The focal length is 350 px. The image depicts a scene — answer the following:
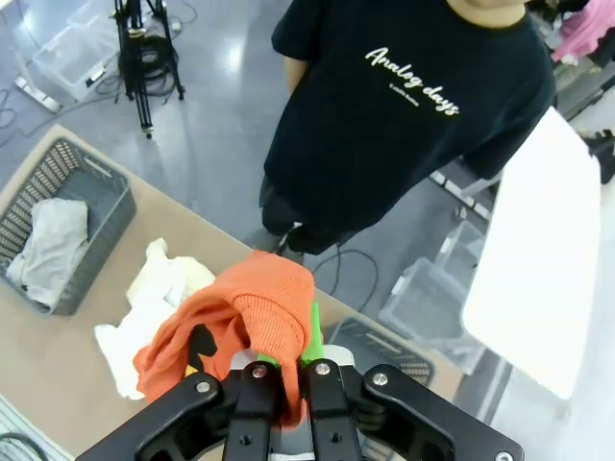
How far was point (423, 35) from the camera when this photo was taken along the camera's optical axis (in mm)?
379

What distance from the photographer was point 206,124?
1.745 meters

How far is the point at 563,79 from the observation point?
2.141m

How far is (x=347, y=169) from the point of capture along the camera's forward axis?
647 mm

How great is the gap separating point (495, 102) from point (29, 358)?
0.961 meters

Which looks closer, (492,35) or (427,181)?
(492,35)

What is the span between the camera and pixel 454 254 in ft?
6.134

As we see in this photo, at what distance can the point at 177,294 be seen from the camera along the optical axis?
0.587 metres

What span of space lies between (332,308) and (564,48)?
2356 millimetres

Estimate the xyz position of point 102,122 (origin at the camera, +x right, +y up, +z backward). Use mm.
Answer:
(-1117, 632, -1595)

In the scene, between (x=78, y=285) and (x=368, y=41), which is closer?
(x=368, y=41)

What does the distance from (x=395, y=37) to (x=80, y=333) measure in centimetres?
75.6

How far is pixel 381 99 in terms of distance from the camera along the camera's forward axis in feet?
1.598

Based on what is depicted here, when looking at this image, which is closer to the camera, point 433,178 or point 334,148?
point 334,148

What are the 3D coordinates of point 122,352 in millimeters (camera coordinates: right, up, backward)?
(-330, -203, -538)

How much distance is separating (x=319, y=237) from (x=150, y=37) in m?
1.774

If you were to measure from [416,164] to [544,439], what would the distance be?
159.4cm

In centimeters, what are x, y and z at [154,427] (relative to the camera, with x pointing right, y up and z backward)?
(-4.1, -5.0, -7.7)

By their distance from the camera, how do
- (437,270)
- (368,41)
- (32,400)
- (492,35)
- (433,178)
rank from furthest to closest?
(433,178)
(437,270)
(32,400)
(368,41)
(492,35)

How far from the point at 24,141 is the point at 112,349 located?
169.6 centimetres

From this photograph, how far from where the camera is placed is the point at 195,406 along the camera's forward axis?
0.087 m

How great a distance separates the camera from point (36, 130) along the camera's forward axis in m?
1.473

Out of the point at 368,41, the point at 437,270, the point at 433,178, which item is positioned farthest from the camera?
the point at 433,178
